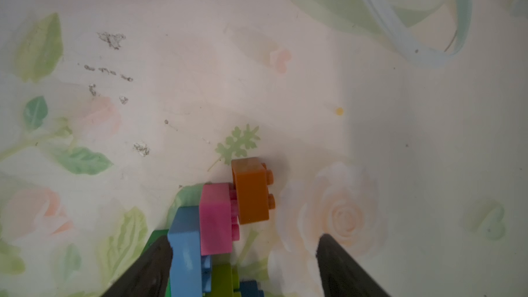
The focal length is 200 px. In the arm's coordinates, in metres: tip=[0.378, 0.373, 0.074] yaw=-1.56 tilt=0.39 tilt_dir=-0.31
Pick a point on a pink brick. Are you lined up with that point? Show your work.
Pink brick: at (215, 205)
Going straight down, the gripper lands at: (239, 211)
Offset right in the picture: about -0.015 m
Offset up in the picture: about 0.004 m
Picture right, in the arm's axes = (cos(yaw), sin(yaw)) = (cos(-1.56), sin(-1.56)) = (0.011, -1.000)
Picture up, in the arm's axes = (-sin(yaw), cos(yaw)) = (1.000, 0.011)
Move = offset right * picture right + offset up * picture up = -0.015 * (0.011, -1.000) + 0.004 * (1.000, 0.011) = (0.004, 0.015) m
Target = tip + move = (0.378, 0.373) + (0.004, 0.015) = (0.382, 0.388) m
Length of the move = sqrt(0.004^2 + 0.015^2) = 0.016 m
Lined up (within 0.02 m)? 0.016 < 0.02, so yes
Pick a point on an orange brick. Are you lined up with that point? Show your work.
Orange brick: at (252, 177)
Going straight down, the gripper lands at: (239, 211)
Offset right in the picture: about 0.007 m
Offset up in the picture: about 0.021 m
Picture right, in the arm's axes = (cos(yaw), sin(yaw)) = (cos(-1.56), sin(-1.56)) = (0.011, -1.000)
Picture up, in the arm's axes = (-sin(yaw), cos(yaw)) = (1.000, 0.011)
Move = offset right * picture right + offset up * picture up = 0.007 * (0.011, -1.000) + 0.021 * (1.000, 0.011) = (0.021, -0.007) m
Target = tip + move = (0.378, 0.373) + (0.021, -0.007) = (0.399, 0.366) m
Length of the move = sqrt(0.021^2 + (-0.007)^2) = 0.022 m
Lined up (within 0.02 m)? 0.022 >= 0.02, so no
